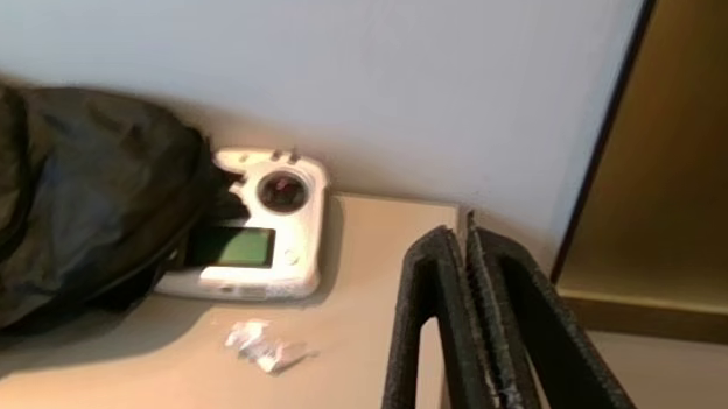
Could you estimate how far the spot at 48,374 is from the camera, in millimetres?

689 mm

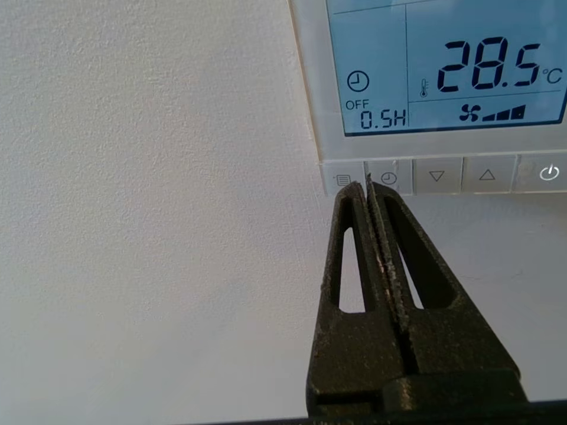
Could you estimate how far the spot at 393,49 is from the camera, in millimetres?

107 mm

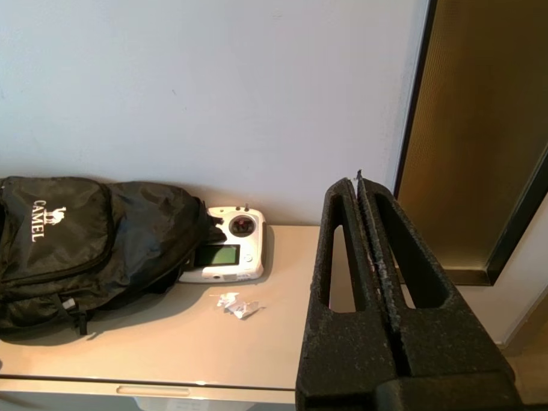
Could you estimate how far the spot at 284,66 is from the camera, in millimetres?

586 mm

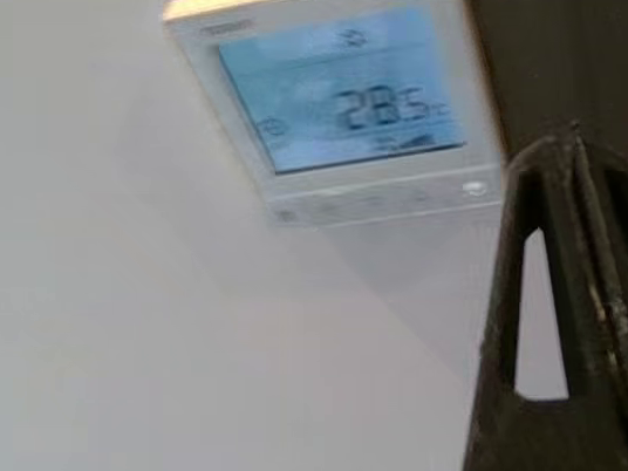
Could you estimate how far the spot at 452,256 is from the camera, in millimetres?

279 mm

